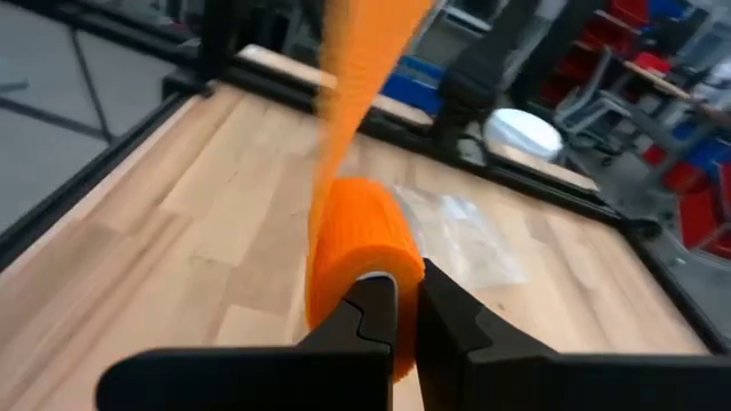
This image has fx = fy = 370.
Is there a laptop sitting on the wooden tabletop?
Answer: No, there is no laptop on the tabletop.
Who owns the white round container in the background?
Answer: The photo can't tell.
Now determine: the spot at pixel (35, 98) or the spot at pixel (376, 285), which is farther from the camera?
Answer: The spot at pixel (35, 98)
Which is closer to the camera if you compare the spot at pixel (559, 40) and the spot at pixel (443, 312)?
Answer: The spot at pixel (443, 312)
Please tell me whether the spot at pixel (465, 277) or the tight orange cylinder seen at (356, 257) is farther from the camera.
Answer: The spot at pixel (465, 277)
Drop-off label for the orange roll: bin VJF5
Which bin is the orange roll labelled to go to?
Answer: Bin VJF5.
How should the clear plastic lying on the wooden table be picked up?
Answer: Pinch it gently by a raised edge or fold, since it is thin and lies nearly flat.
